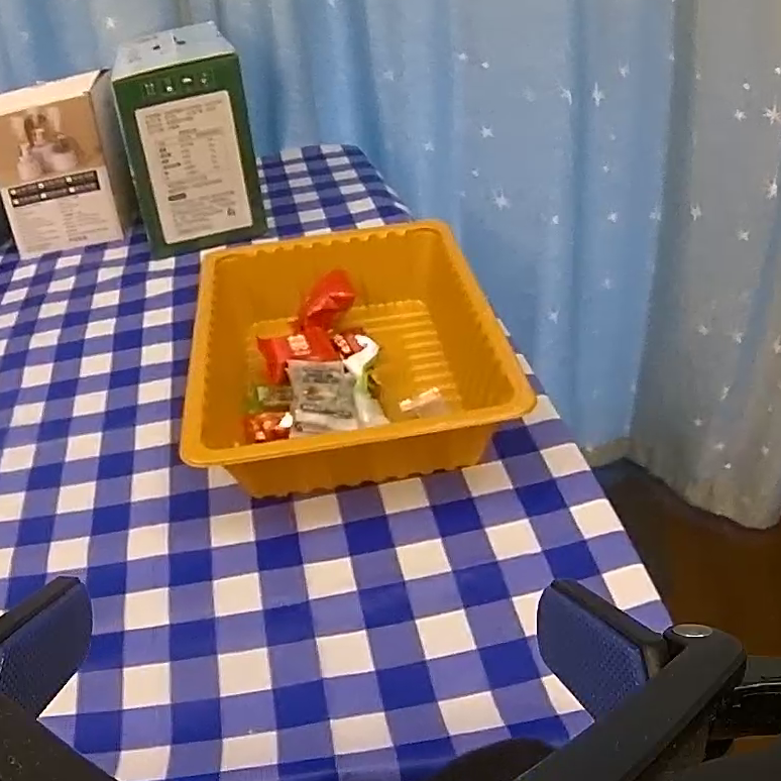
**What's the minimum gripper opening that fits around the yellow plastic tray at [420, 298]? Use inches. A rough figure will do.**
Approximately 8 in.

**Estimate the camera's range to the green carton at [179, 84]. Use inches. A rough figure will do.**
Approximately 26 in.

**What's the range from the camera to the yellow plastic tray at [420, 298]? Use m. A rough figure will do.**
Approximately 0.65 m.

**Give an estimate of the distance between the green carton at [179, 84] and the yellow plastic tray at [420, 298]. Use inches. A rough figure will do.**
Approximately 12 in.

